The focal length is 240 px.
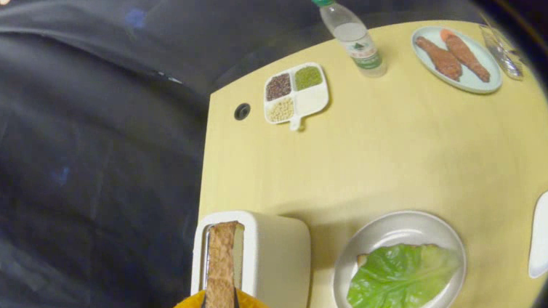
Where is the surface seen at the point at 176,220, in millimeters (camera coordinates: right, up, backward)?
(-337, -261, -751)

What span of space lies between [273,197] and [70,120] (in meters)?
0.609

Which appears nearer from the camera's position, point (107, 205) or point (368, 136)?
point (368, 136)

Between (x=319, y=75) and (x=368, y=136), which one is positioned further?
(x=319, y=75)

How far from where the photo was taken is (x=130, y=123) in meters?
0.646

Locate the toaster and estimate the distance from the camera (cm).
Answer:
(272,256), 26.4 cm

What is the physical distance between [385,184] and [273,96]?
13.53 inches

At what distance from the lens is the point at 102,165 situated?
0.567 m

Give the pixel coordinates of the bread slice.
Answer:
[222,268]

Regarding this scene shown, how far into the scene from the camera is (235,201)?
0.528 meters

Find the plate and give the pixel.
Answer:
(440, 228)

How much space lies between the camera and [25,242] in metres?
0.331

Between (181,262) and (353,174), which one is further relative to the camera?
(181,262)

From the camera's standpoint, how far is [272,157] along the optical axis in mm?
519

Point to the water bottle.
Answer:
(353, 37)

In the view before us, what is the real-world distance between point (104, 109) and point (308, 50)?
61.4 centimetres

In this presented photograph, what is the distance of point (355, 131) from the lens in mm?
430

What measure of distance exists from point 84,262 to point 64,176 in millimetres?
310

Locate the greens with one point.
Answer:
[395, 282]

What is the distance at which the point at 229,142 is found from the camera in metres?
0.626

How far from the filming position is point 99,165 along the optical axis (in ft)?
1.833

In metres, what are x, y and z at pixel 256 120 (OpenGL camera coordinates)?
(-0.042, 0.098, -0.598)
